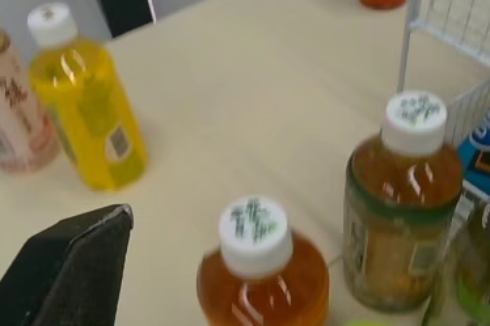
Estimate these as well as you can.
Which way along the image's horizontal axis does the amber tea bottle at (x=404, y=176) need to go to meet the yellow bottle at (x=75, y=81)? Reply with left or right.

Left.

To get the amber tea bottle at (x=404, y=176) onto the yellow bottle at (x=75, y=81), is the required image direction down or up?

Up.

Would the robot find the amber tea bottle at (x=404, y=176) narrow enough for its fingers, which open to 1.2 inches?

No.

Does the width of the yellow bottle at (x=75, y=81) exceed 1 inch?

Yes.

